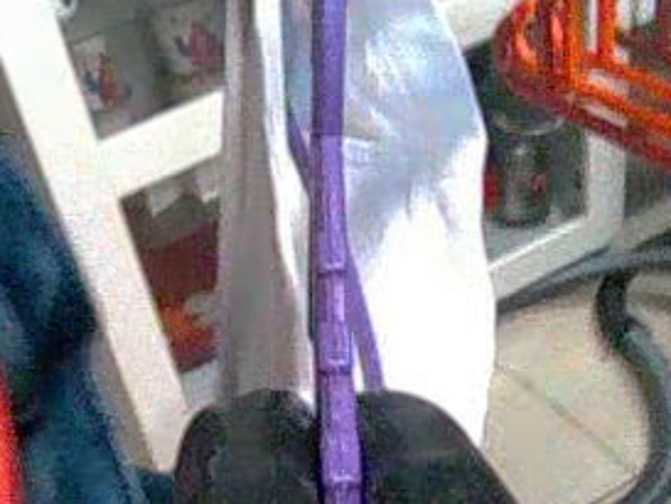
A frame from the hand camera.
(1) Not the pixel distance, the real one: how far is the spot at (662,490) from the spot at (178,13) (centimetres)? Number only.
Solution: 63.2
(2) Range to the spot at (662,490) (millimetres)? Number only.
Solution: 974
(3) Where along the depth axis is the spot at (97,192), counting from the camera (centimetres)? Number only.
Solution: 84.6
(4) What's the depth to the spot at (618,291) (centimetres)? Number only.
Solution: 119.3
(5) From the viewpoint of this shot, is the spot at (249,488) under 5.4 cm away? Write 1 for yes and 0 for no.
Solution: 0
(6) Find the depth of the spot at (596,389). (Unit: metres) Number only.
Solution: 1.104
